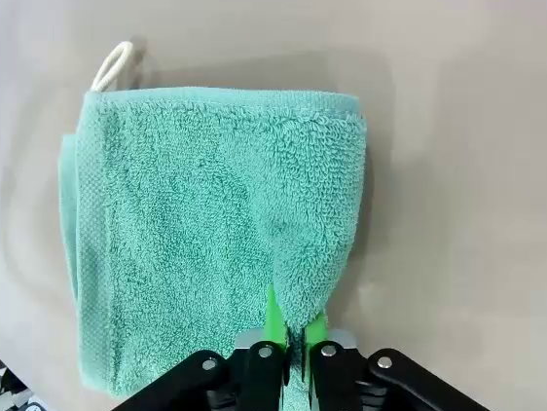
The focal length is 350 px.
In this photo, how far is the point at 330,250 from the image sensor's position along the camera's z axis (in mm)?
123

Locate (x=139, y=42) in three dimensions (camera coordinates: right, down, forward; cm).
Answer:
(-7.3, -9.0, 17.0)

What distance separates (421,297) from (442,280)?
0.013 m

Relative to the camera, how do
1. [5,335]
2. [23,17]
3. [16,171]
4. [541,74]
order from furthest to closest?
1. [5,335]
2. [16,171]
3. [23,17]
4. [541,74]

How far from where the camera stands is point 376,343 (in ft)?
0.540

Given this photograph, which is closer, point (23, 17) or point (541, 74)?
point (541, 74)

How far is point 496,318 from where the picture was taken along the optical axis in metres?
0.138

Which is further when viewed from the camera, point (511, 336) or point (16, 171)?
point (16, 171)

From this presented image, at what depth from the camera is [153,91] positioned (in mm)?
149

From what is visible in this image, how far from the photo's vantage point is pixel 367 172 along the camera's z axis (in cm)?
14.6

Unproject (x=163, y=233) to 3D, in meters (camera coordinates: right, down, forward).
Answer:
(-0.052, 0.013, 0.160)

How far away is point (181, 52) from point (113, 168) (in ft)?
0.219

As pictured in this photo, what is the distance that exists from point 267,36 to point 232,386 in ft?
0.457

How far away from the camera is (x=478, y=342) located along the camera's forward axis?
14.4 cm

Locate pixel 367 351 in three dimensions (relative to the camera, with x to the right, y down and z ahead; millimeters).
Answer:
(49, 75, 168)

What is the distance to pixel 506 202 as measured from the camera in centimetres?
12.6

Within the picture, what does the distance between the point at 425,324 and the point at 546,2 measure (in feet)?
0.525

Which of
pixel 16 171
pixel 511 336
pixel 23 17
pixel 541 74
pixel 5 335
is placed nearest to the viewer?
pixel 541 74

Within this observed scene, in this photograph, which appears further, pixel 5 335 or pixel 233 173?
pixel 5 335

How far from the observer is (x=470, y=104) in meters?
0.123

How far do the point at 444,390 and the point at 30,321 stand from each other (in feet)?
1.295

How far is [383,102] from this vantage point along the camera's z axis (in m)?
0.136
